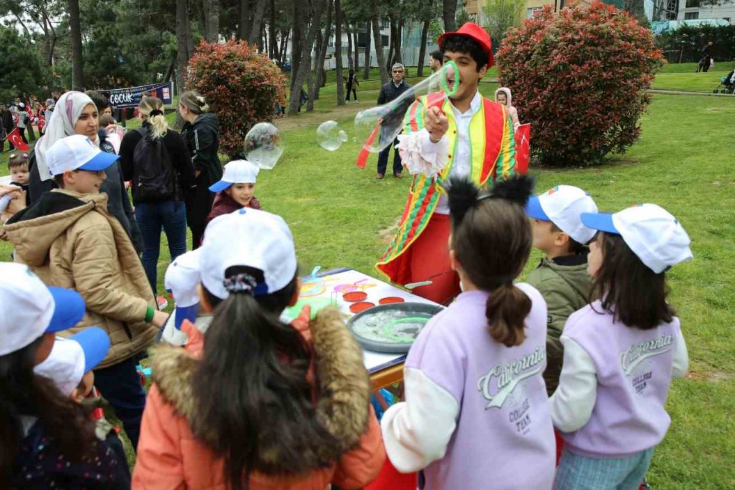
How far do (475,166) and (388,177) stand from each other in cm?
730

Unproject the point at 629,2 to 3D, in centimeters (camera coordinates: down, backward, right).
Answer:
(-1947, -4551, 2100)

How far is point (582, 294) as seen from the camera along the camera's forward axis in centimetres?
249

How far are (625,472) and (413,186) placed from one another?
1.87 m

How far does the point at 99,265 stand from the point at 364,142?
1.95m

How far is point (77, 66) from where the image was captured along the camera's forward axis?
2157 centimetres

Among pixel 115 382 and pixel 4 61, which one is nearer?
pixel 115 382

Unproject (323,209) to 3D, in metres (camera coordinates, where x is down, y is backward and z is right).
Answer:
(-0.55, -8.64, -0.67)

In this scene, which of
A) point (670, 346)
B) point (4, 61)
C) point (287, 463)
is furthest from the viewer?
point (4, 61)

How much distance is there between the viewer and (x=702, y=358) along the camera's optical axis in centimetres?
412

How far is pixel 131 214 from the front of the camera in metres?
4.41

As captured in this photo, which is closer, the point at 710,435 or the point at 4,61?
the point at 710,435

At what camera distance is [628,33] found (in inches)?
377

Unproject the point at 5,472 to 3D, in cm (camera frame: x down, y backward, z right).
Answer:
(55, -138, -88)

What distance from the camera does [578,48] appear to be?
9444 mm

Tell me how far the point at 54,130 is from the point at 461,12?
4090cm

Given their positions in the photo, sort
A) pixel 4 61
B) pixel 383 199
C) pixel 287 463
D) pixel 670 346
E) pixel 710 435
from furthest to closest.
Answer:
pixel 4 61
pixel 383 199
pixel 710 435
pixel 670 346
pixel 287 463

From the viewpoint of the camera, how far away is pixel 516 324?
1672 mm

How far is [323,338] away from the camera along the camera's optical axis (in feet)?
5.09

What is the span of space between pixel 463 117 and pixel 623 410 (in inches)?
74.4

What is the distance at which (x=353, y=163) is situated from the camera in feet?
39.9

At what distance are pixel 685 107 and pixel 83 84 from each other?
21379 mm

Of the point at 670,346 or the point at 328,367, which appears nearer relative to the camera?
the point at 328,367
